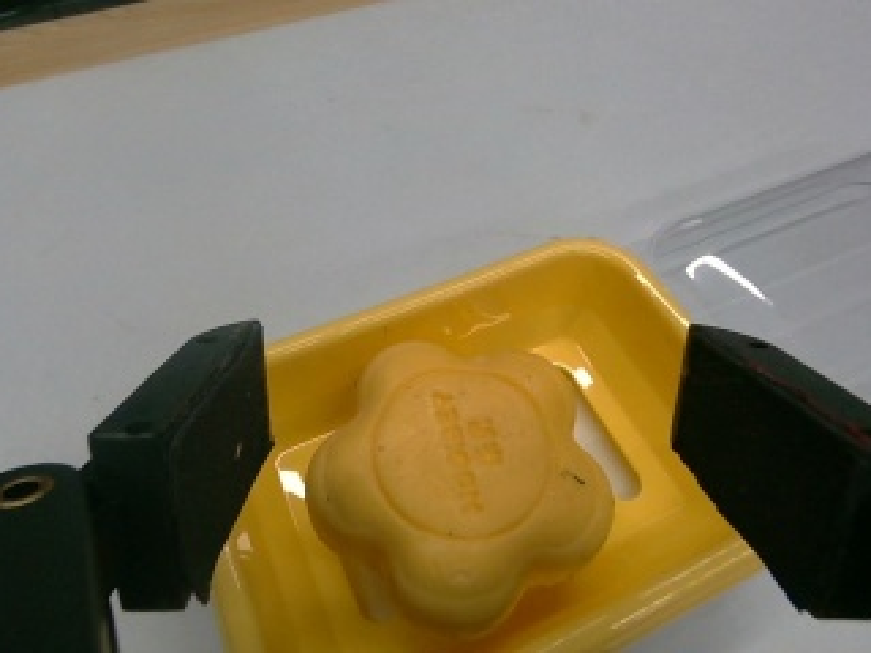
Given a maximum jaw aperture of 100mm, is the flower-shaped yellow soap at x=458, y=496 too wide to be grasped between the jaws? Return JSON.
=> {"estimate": false}
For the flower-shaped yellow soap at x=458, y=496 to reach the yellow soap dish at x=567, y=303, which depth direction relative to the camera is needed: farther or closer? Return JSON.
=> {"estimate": "farther"}
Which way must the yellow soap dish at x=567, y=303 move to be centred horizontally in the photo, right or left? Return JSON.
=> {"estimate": "left"}
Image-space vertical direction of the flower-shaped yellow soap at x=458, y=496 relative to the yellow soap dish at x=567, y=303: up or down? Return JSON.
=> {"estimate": "down"}
